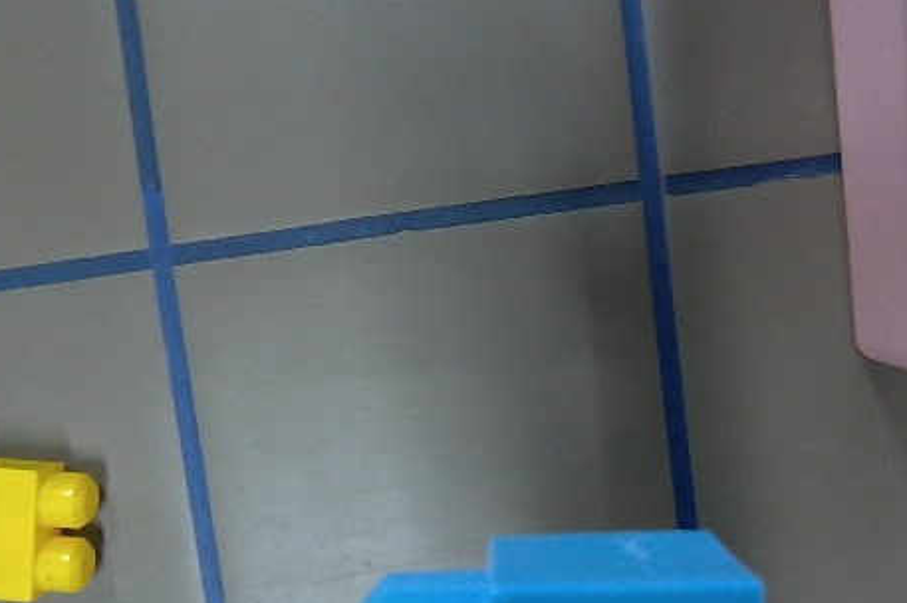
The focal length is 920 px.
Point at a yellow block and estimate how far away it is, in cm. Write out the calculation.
Position in the image: (12, 554)
Edges: (22, 599), (29, 460)
Span in pixels = sqrt((29 - 22)^2 + (599 - 460)^2) = 139 px
Physical span: about 6.5 cm
Distance from the camera = focal length * physical span / span in pixels = 920 * 6.5 / 139 = 43.0 cm
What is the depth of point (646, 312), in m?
0.450
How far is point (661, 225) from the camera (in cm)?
44.7
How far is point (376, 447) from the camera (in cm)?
45.7
